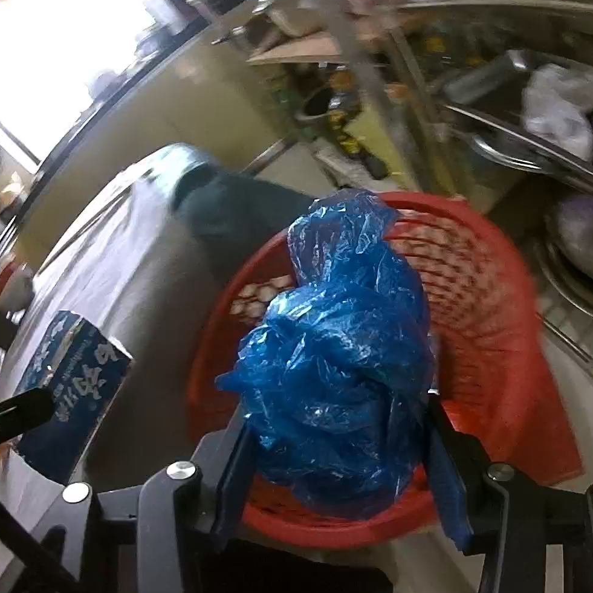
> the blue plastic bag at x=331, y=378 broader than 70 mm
no
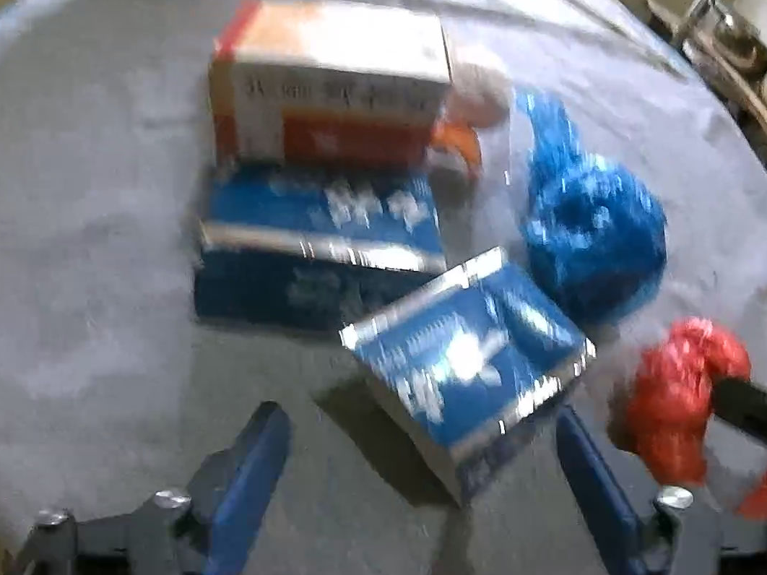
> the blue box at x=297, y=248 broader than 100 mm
no
